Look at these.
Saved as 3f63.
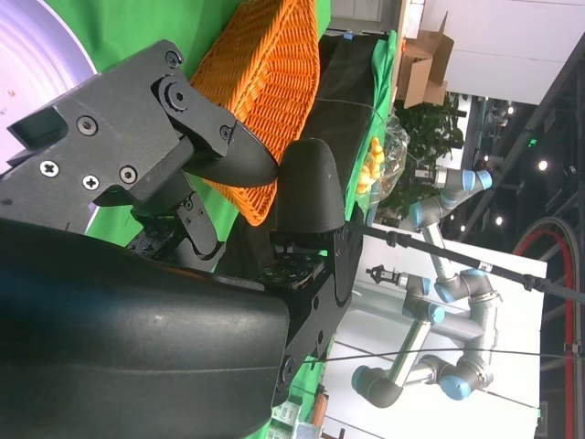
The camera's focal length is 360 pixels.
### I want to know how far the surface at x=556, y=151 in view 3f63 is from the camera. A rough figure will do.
4.6 metres.

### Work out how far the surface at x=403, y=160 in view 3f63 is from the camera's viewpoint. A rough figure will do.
1.1 metres.

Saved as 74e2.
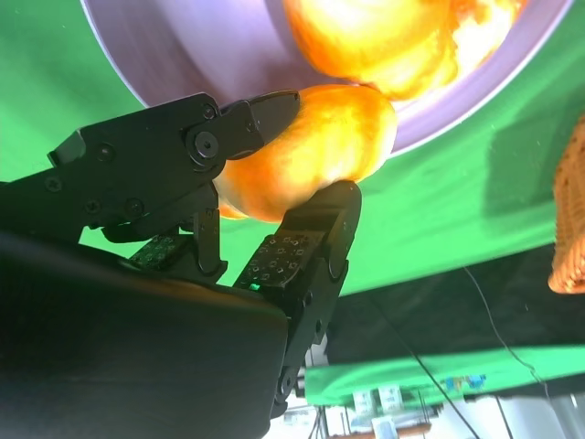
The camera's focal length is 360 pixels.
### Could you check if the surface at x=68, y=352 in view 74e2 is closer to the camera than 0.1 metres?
Yes.

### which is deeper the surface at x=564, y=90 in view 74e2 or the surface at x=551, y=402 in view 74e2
The surface at x=551, y=402 in view 74e2.

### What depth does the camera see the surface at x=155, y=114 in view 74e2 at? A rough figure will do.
0.1 metres.

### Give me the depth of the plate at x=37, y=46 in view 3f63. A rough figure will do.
0.2 metres.

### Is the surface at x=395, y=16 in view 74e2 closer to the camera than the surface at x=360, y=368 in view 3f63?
Yes.

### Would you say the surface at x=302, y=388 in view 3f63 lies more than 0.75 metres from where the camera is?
Yes.

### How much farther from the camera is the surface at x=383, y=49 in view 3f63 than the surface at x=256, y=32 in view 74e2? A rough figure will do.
1.1 metres.

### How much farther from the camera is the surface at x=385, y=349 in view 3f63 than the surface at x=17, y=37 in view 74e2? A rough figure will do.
1.7 metres.

